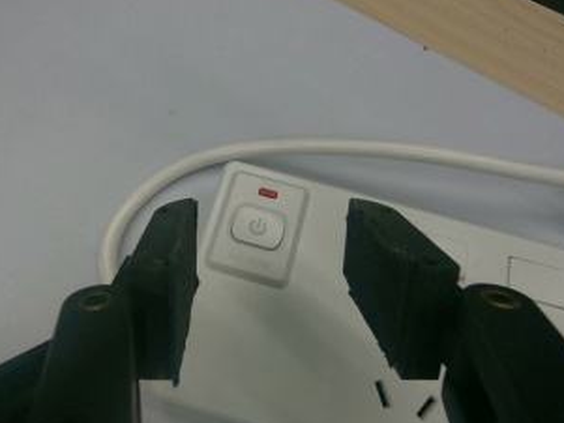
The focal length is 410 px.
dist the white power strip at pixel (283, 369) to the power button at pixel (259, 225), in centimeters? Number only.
4.7
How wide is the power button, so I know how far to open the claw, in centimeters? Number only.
1.8
